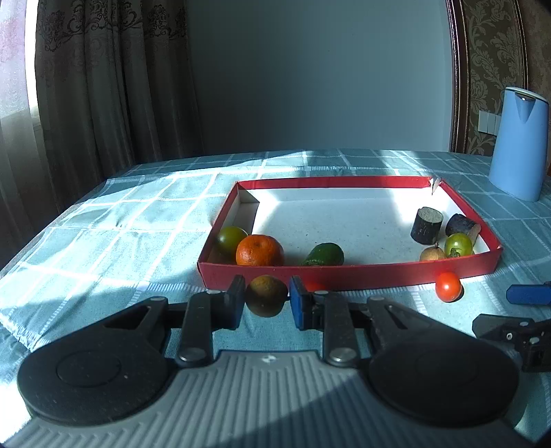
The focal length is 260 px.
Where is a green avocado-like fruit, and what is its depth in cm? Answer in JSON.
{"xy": [323, 254], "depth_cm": 21.9}
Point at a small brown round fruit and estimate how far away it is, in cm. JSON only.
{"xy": [267, 299], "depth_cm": 12.5}
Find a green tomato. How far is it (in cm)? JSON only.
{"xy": [231, 238], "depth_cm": 25.4}
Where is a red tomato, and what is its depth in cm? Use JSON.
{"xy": [447, 287], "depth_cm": 18.0}
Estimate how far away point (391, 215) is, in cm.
31.9
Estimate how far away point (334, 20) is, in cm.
83.7
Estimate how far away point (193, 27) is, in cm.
101.4
